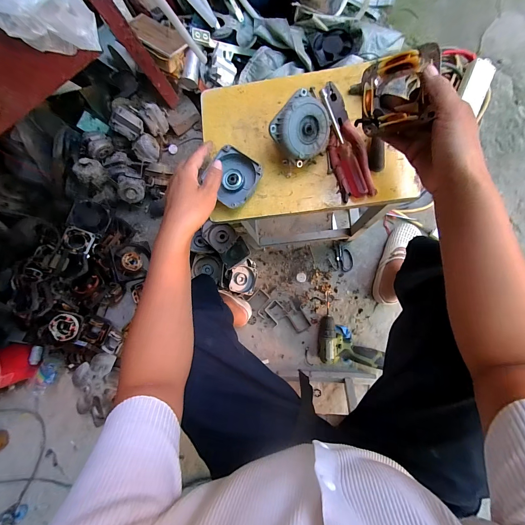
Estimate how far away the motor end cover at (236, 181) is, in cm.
42.4
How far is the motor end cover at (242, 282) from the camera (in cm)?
80.1
